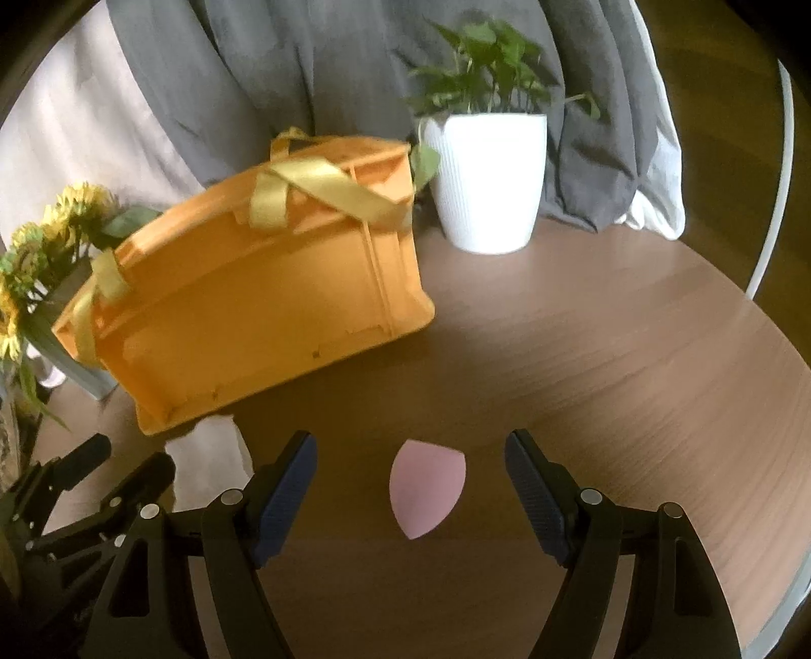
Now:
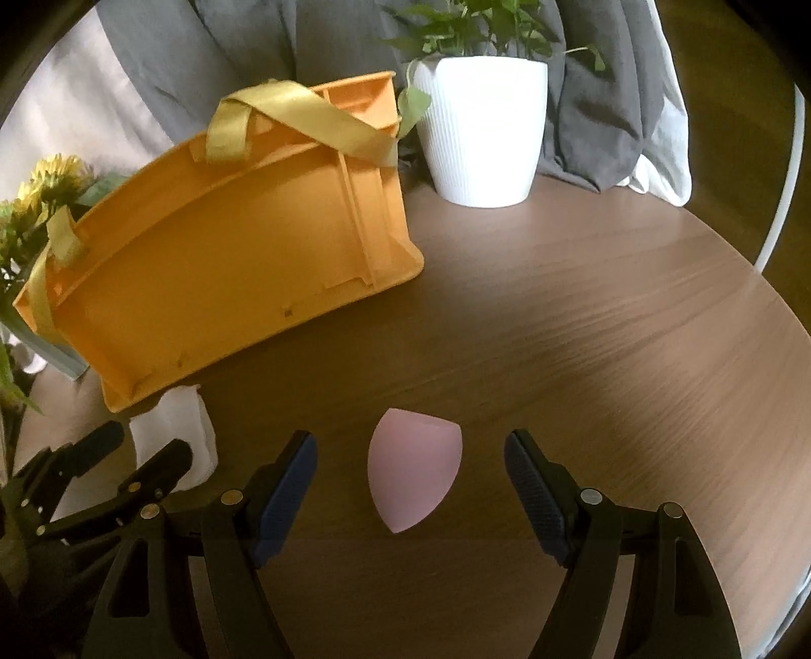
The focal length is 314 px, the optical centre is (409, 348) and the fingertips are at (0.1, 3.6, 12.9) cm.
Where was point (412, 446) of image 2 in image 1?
[425, 470]
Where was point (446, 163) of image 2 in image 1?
[454, 211]
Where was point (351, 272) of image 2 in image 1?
[371, 321]
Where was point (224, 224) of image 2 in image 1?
[262, 278]
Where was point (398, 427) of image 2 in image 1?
[413, 455]
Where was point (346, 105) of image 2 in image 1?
[368, 177]
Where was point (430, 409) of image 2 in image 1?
[441, 440]
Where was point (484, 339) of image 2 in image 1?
[489, 378]
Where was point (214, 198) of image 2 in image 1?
[254, 257]
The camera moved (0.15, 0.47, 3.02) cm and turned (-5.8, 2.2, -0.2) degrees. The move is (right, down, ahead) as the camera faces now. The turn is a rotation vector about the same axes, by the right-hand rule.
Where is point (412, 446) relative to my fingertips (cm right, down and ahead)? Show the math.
Same point in image 1: (425, 470)
Lens distortion: too large to triangulate
Depth ≈ 11.2 cm
Right of the camera = (x - centre x) × depth / focal length = (412 - 409) × 11.2 / 314 = 0.1 cm
Down from the camera = (y - centre y) × depth / focal length = (446 - 348) × 11.2 / 314 = 3.5 cm
From the fingertips = (right, down, depth) - fingertips = (0.1, 3.5, 11.2) - (0.1, 3.6, 12.9) = (0.0, -0.1, -1.7) cm
If I closed now, would that point be between the fingertips? yes
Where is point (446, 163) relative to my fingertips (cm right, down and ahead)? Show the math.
Same point in image 1: (454, 211)
Lens distortion: too large to triangulate
Depth ≈ 25.7 cm
Right of the camera ≈ 3.5 cm
Down from the camera ≈ -17.5 cm
From the fingertips = (right, down, depth) - fingertips = (3.5, -17.5, 25.7) - (0.1, 3.6, 12.9) = (3.4, -21.1, 12.8) cm
If I closed now, would that point be between the fingertips? no
